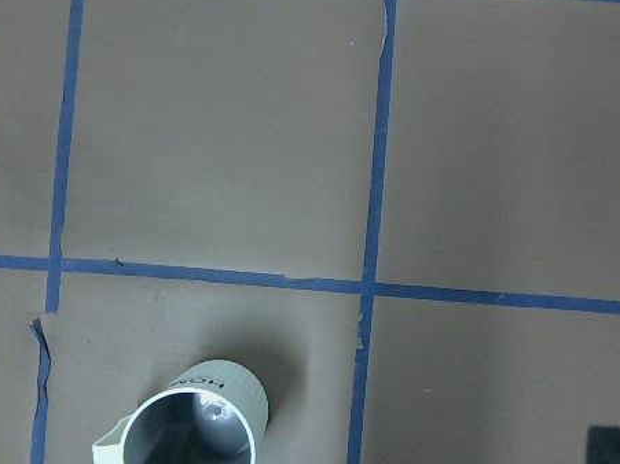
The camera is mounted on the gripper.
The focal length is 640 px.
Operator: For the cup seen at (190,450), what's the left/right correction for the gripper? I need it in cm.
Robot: 4.4 centimetres to the left, approximately.
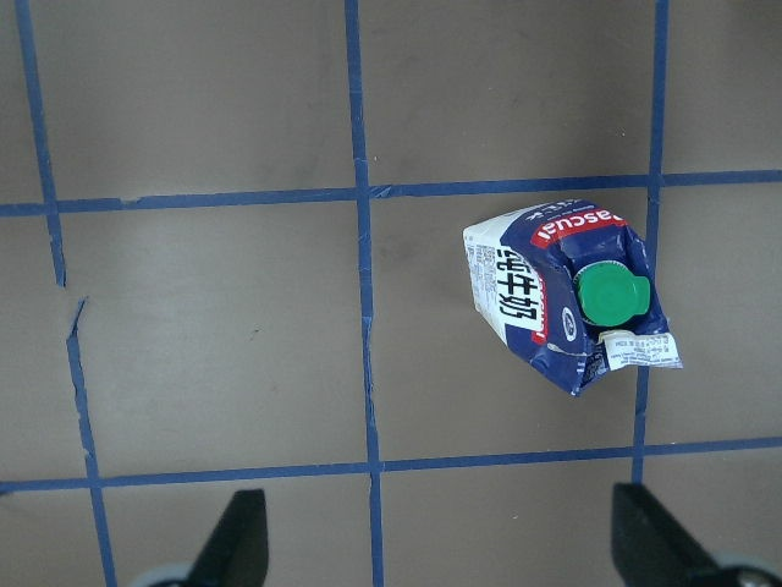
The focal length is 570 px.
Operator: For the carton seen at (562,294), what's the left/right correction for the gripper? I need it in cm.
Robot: 7.5 centimetres to the right, approximately.
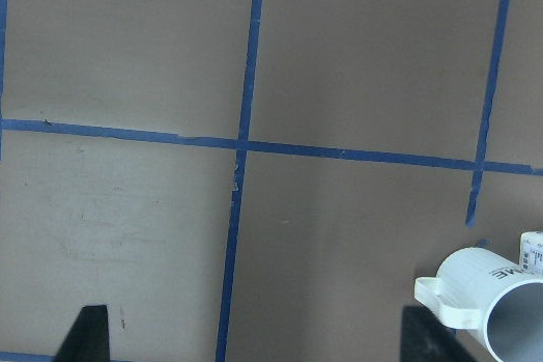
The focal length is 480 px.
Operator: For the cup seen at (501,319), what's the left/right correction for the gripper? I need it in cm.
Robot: 26.5 centimetres to the right, approximately.
